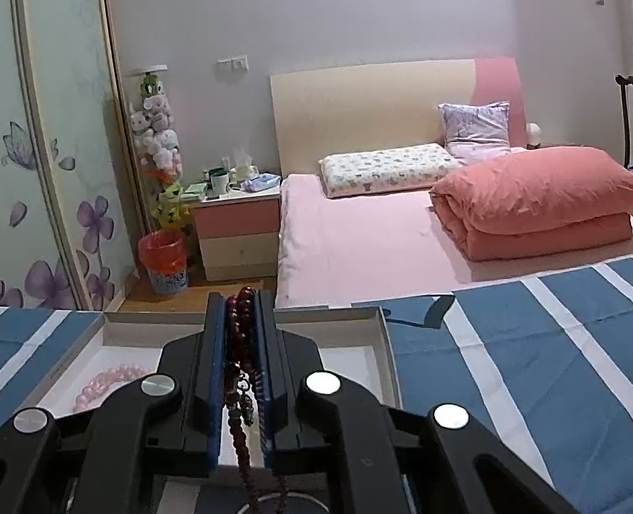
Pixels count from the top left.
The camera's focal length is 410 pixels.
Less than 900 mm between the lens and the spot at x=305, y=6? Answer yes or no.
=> no
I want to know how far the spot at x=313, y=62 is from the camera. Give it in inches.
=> 81 in
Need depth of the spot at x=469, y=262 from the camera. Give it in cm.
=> 122 cm
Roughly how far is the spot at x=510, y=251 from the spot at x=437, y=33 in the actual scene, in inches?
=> 59 in
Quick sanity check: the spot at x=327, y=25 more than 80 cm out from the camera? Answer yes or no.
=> yes
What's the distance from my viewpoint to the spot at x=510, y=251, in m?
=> 1.16 m
